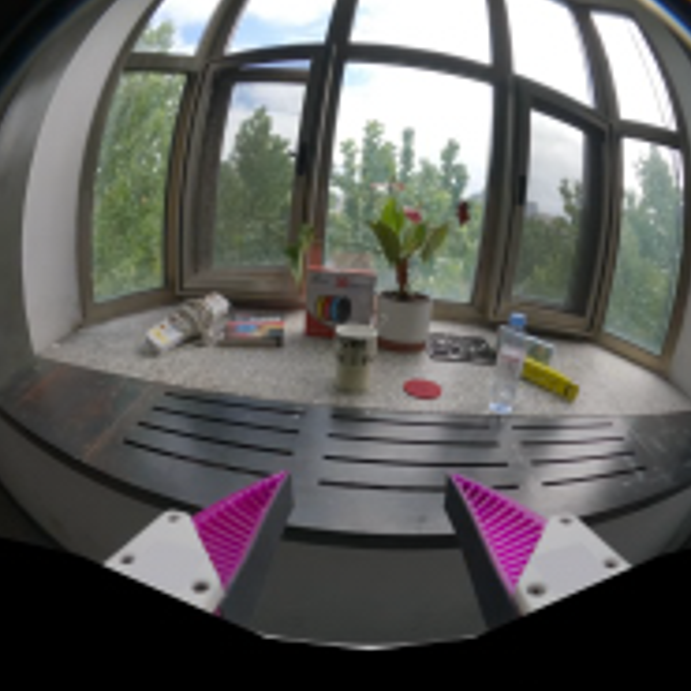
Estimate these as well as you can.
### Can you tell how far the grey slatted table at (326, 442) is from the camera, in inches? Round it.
21

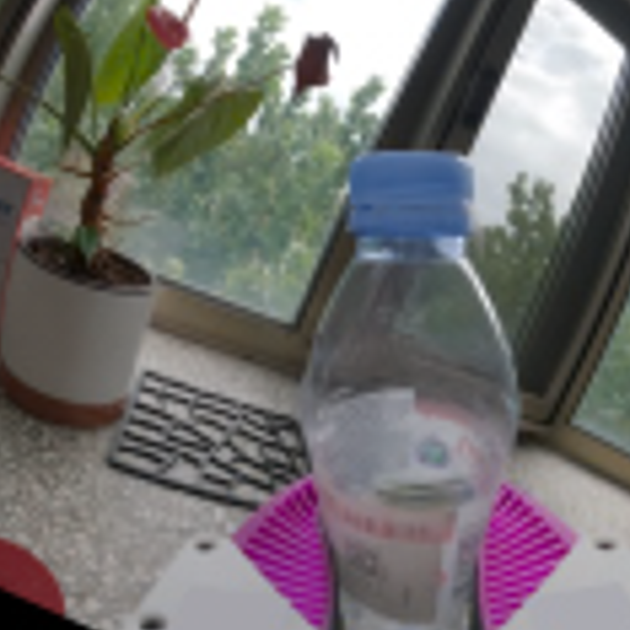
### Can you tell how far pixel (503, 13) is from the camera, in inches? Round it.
27

